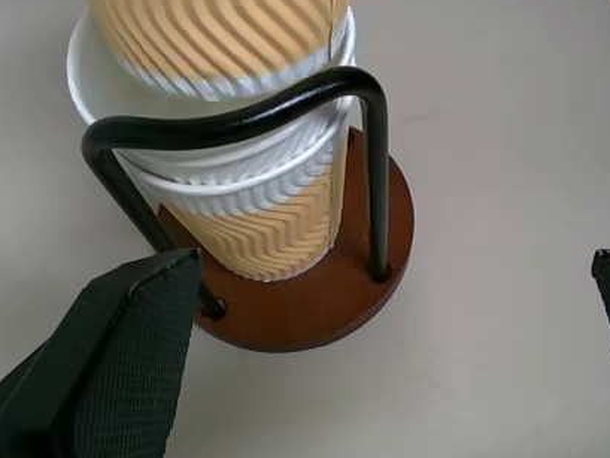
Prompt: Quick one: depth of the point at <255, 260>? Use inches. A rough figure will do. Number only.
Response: 8

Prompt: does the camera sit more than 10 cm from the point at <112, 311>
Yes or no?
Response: no

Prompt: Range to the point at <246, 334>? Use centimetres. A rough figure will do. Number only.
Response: 22

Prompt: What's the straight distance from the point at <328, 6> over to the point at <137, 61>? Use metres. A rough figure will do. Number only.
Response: 0.04

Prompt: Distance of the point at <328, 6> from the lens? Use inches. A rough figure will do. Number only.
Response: 4

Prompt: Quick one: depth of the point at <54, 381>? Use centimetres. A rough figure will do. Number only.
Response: 6

